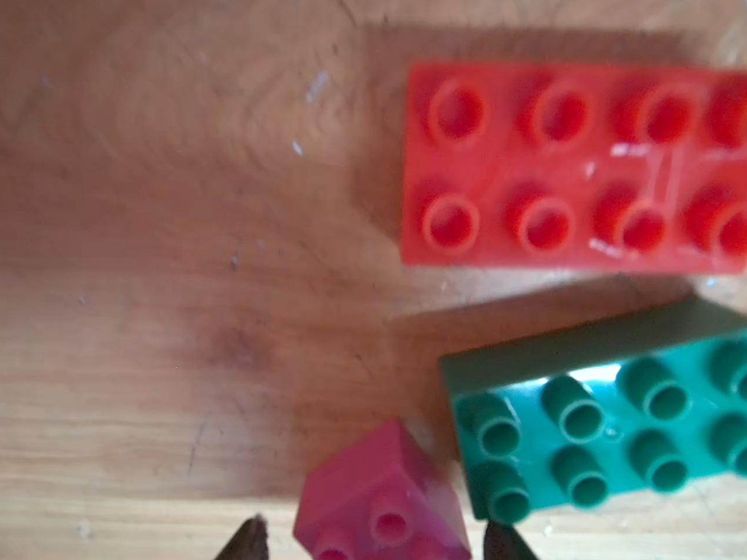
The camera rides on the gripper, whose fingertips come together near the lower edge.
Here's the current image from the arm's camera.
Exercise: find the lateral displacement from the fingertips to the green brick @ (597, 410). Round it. Something like 0.05 m to the right.
